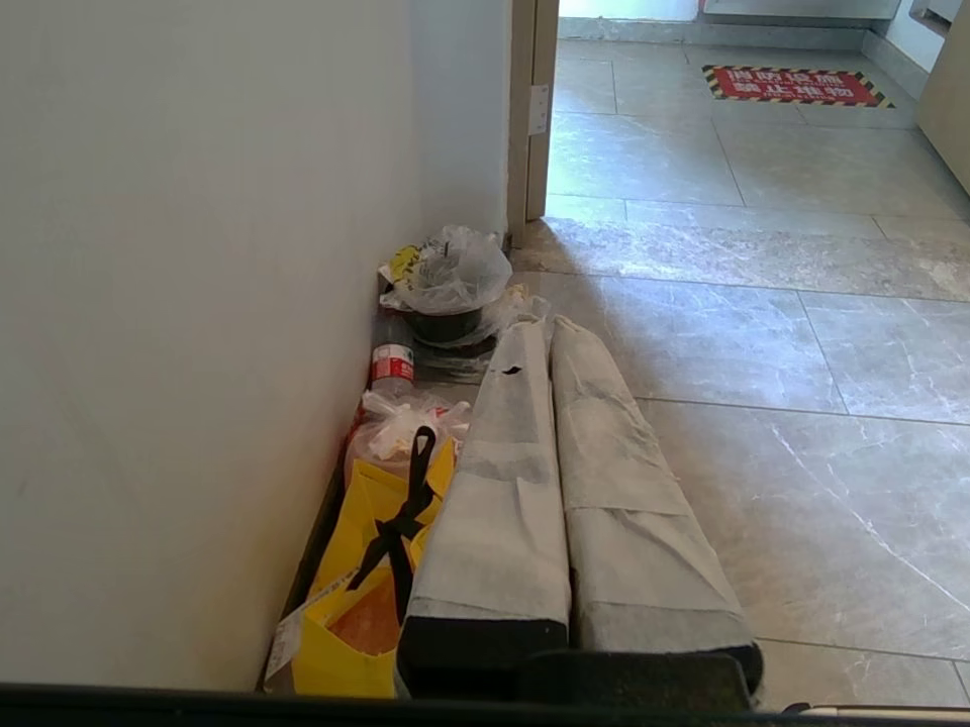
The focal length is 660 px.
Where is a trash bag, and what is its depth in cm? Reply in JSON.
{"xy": [449, 274], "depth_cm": 105.5}
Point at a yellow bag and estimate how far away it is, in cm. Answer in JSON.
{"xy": [336, 669], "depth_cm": 53.8}
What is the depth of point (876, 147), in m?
1.998
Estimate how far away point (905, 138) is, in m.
2.065
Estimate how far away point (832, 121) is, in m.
2.169
